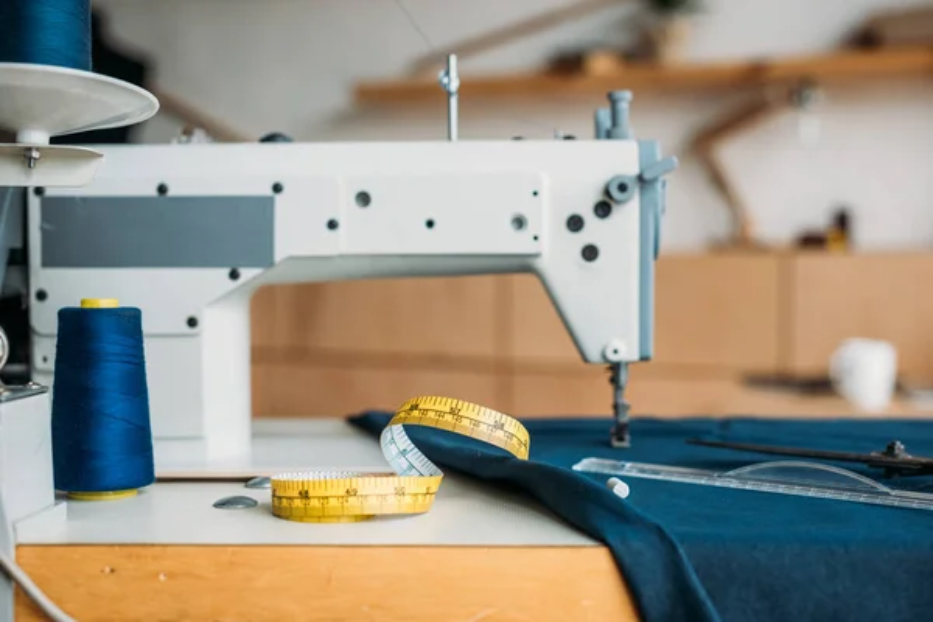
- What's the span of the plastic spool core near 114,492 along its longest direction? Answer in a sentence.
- It comes to about 4.3 in.
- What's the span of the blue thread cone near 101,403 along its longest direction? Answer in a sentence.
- It comes to about 3.9 in.
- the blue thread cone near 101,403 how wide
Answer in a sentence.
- That'd be about 2.0 in.
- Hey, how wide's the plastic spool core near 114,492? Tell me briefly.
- 1.5 in or so.
